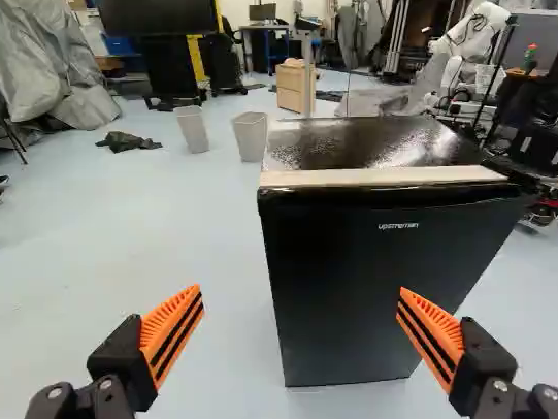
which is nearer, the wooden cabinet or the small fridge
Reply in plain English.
The small fridge.
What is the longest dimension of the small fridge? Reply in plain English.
I'd put the small fridge at 0.84 m.
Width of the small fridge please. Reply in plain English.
Roughly 0.46 m.
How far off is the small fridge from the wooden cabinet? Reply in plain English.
Around 3.38 m, point to point.
